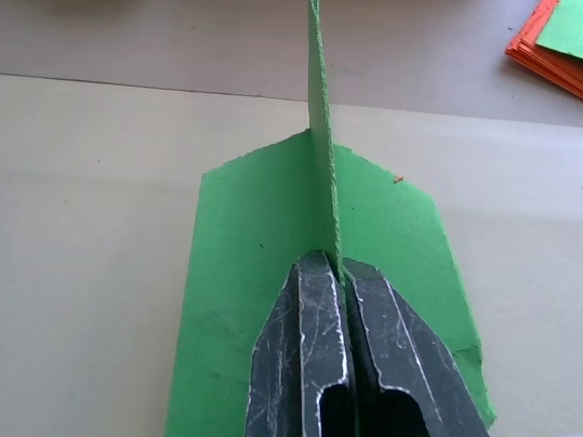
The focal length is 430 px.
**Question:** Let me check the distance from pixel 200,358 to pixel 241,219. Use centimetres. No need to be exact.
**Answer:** 4

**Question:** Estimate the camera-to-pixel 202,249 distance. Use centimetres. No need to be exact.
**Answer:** 12

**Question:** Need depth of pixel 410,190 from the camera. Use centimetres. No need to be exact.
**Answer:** 13

